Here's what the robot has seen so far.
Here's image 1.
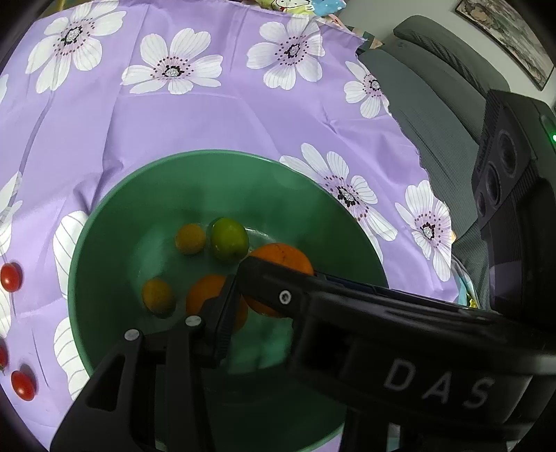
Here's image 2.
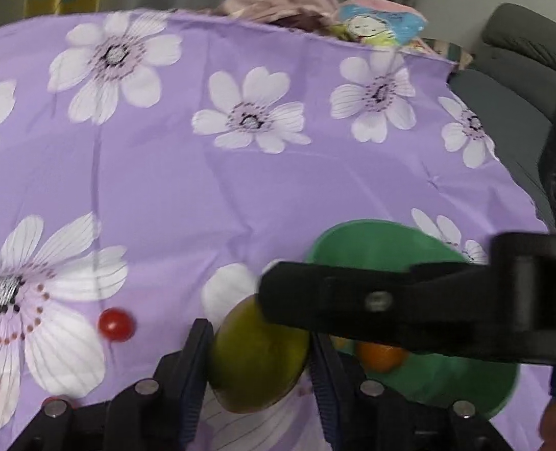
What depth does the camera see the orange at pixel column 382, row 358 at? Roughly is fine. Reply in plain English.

The orange at pixel column 382, row 358 appears at a camera distance of 22 cm.

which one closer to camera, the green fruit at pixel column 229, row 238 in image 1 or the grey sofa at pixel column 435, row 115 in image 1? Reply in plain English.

Between the grey sofa at pixel column 435, row 115 in image 1 and the green fruit at pixel column 229, row 238 in image 1, the nearer to the camera turns out to be the green fruit.

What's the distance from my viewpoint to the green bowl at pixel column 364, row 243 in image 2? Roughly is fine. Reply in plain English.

The green bowl at pixel column 364, row 243 in image 2 appears at a camera distance of 29 cm.

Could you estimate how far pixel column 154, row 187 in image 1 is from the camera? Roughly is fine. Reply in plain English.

Along the camera's viewing axis, pixel column 154, row 187 in image 1 is 13 cm out.

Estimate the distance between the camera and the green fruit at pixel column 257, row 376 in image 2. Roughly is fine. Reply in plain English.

The scene depth at the green fruit at pixel column 257, row 376 in image 2 is 9 cm.

